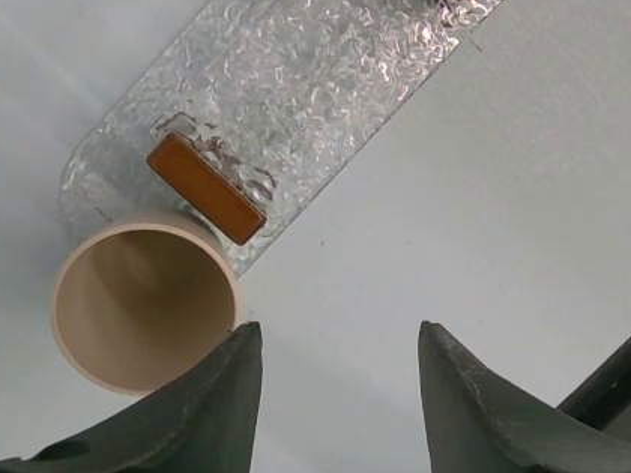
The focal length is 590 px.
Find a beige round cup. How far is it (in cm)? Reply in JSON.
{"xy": [147, 292], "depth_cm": 33.7}
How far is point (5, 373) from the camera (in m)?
0.352
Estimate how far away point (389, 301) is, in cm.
38.6
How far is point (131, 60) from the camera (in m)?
0.321
